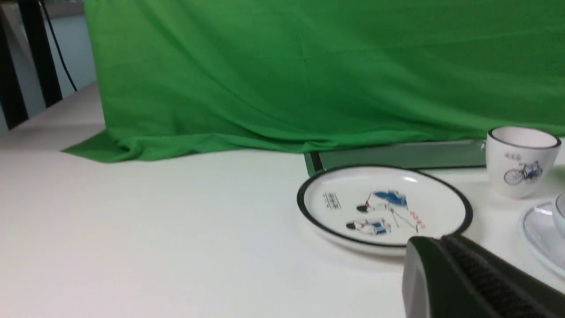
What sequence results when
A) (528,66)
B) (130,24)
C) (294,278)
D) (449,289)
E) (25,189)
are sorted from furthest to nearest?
(528,66)
(130,24)
(25,189)
(294,278)
(449,289)

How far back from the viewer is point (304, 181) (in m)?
0.54

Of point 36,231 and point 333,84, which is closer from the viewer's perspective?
point 36,231

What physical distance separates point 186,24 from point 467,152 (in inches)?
18.38

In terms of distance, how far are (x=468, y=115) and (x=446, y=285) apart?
635 mm

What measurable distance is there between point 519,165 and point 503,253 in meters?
0.12

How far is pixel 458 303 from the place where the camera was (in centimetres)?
8.5

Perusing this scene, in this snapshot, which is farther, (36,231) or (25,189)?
(25,189)

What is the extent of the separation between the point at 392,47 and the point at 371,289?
1.310 feet

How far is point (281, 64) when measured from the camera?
611mm

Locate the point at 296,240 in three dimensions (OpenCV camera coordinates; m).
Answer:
(0.013, 0.080, 0.415)

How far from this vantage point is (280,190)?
1.711 ft

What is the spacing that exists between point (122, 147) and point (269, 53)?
27.7 cm

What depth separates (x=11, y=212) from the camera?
18.94 inches

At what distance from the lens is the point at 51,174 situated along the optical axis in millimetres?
575

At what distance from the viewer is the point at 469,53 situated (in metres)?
0.62

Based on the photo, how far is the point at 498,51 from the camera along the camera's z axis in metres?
0.62

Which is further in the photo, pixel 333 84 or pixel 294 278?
pixel 333 84

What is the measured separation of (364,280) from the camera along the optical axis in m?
0.36

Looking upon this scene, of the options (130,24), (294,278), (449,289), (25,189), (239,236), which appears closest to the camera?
(449,289)

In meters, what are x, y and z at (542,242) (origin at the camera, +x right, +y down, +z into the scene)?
(0.244, 0.074, 0.378)

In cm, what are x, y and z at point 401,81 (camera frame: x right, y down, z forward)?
(18.5, -13.1, 63.0)

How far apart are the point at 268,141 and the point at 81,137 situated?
344 millimetres
